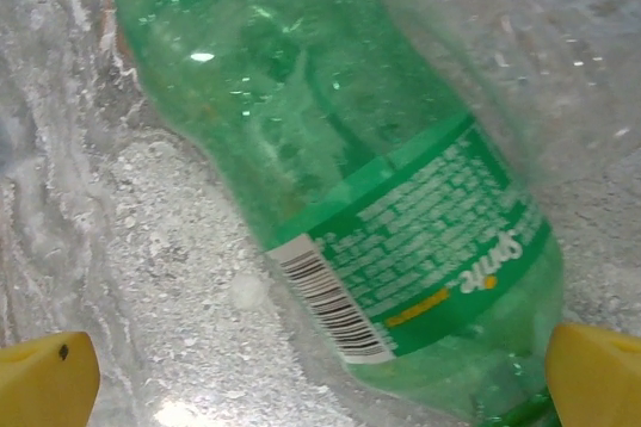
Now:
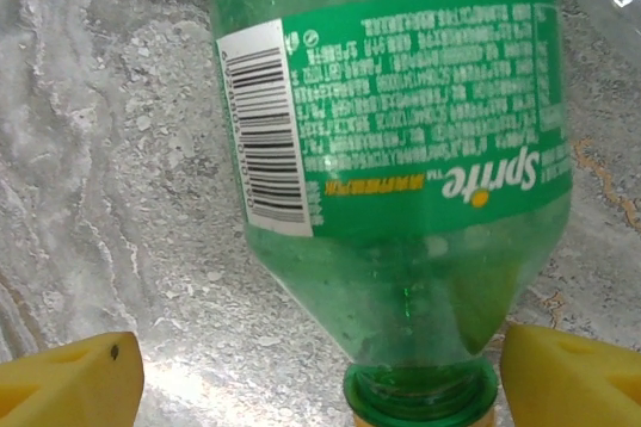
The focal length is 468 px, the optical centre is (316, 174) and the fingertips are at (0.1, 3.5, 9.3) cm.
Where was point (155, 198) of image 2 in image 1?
[141, 281]
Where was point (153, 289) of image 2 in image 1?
[142, 355]
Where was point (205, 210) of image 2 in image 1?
[180, 289]
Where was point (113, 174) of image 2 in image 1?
[108, 263]
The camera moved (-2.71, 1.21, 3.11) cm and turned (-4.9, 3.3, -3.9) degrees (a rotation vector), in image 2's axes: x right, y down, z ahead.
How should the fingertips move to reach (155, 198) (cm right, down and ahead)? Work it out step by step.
In image 1: (141, 281)
Lens distortion: small
Corrected for the turn = (141, 281) rotated by (4.9, -3.3, 3.9) degrees = (107, 229)
Disparity in x = 107 - 155 = -48 px
Pixels from centre = 107 - 316 = -209 px
Depth = (focal length * move right - pixels from centre * move ahead) / disparity = (468 * (-2.71) - (-209) * 3.11) / (-48) = (-1268.28 - (-649.99)) / (-48) = -618.29 / (-48) = 12.9 cm
Right of the camera = (x - centre x) * depth / focal length = (155 - 316) * 12.9 / 468 = -4.4 cm
Down from the camera = (y - centre y) * depth / focal length = (198 - 174) * 12.9 / 468 = 0.7 cm
Offset = (right, down, depth) - fingertips = (-4.4, 0.7, 12.9) - (0.1, 3.5, 9.3) = (-4.5, -2.8, 3.6) cm
If I closed now, would that point be between the fingertips? no
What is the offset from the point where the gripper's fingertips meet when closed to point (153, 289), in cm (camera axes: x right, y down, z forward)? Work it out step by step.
In image 1: (142, 355)
Lens distortion: small
Corrected for the turn = (142, 355) rotated by (4.9, -3.3, 3.9) degrees = (105, 301)
Disparity in x = 105 - 153 = -48 px
Pixels from centre = 105 - 316 = -211 px
Depth = (focal length * move right - pixels from centre * move ahead) / disparity = (468 * (-2.71) - (-211) * 3.11) / (-48) = (-1268.28 - (-656.21)) / (-48) = -612.07 / (-48) = 12.8 cm
Right of the camera = (x - centre x) * depth / focal length = (153 - 316) * 12.8 / 468 = -4.5 cm
Down from the camera = (y - centre y) * depth / focal length = (289 - 174) * 12.8 / 468 = 3.1 cm
Offset = (right, down, depth) - fingertips = (-4.5, 3.1, 12.8) - (0.1, 3.5, 9.3) = (-4.6, -0.4, 3.5) cm
If I closed now, would that point be between the fingertips? no
